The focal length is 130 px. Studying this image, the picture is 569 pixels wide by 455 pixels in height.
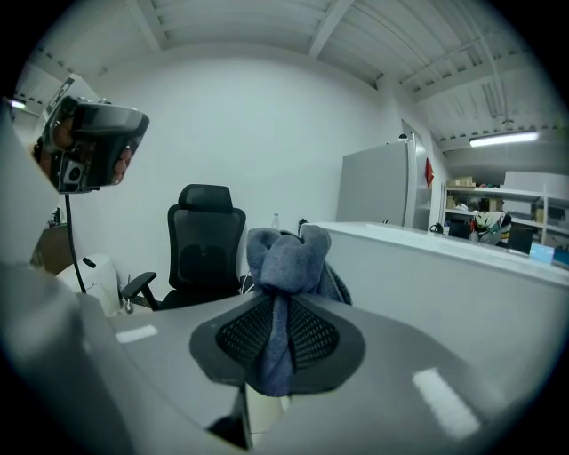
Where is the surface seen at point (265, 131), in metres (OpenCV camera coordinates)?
(-0.140, -0.707, 0.884)

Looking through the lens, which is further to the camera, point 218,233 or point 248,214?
point 248,214

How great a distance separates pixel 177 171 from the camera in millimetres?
785

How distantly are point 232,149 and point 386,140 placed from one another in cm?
154.5

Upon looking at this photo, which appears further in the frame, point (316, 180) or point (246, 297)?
point (316, 180)

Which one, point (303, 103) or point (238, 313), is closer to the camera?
point (238, 313)

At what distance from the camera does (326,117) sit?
96.3 cm

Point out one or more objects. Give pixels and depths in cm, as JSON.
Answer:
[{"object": "cloth", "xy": [283, 266], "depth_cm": 9.8}]

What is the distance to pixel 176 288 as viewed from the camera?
0.71m

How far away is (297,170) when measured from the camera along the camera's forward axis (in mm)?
983

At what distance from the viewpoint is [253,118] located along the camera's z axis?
0.85m

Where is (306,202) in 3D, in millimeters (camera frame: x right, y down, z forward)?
(175, -186, 1036)

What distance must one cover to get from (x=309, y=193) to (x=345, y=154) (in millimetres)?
514

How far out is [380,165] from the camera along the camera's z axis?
670 mm

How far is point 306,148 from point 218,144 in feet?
2.19

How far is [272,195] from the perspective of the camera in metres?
0.97

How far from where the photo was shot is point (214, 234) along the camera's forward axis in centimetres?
81.3

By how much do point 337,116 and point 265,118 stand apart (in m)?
0.67
